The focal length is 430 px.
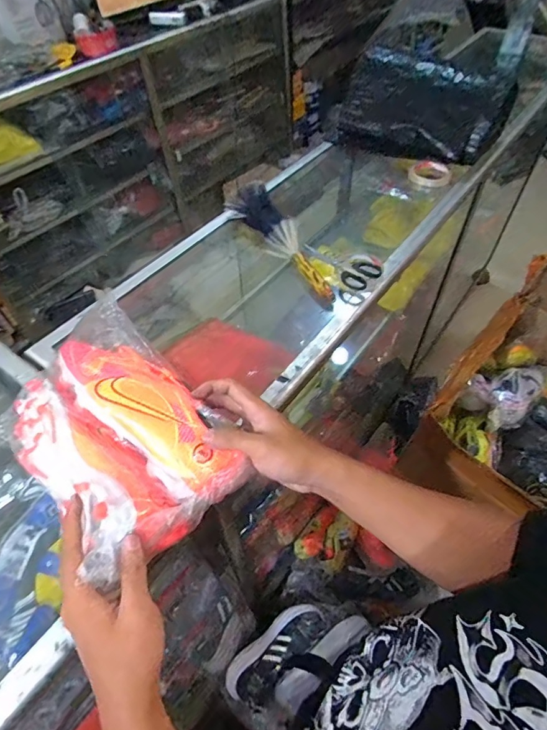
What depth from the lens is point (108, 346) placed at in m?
0.498

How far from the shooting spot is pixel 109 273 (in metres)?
2.017

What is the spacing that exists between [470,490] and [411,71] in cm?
94.6

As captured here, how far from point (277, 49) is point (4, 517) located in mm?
2623

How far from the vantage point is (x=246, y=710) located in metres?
1.011

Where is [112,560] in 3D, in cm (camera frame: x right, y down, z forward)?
(-13.6, 16.5, 36.4)

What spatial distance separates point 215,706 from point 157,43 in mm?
2354

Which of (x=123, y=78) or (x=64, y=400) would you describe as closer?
(x=64, y=400)

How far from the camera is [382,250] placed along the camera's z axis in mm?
1125

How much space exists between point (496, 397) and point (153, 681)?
880mm

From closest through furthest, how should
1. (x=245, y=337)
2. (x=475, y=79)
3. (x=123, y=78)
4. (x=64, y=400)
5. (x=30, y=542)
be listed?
(x=64, y=400), (x=30, y=542), (x=245, y=337), (x=475, y=79), (x=123, y=78)

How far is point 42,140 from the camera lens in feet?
5.322

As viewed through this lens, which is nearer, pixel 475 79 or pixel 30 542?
pixel 30 542

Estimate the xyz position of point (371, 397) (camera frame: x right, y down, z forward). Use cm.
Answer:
(34.4, 11.3, 152.0)

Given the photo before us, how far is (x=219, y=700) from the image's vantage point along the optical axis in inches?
40.28

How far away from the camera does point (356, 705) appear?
37.4cm

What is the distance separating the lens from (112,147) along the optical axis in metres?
1.875

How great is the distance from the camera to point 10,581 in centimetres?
50.7

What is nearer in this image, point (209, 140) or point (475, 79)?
point (475, 79)

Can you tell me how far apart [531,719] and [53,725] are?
19.31 inches

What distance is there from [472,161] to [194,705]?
4.733ft

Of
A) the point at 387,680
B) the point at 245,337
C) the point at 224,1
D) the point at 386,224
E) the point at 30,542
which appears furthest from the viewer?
the point at 224,1

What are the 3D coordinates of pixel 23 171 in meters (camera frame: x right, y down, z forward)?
(-0.923, -0.714, 1.604)
